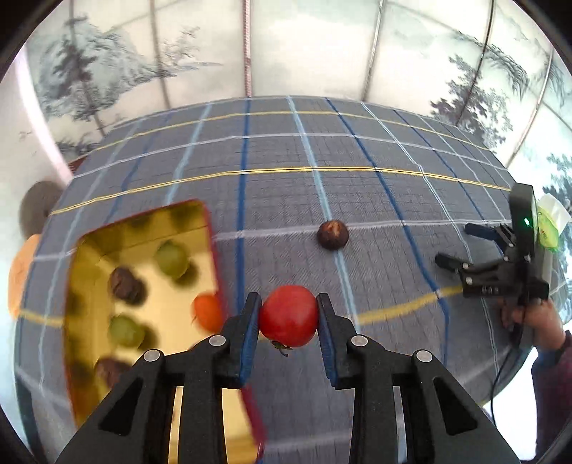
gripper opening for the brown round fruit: 3.5 centimeters
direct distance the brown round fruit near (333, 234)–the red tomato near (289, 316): 14.1 centimeters
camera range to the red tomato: 9.9 centimeters
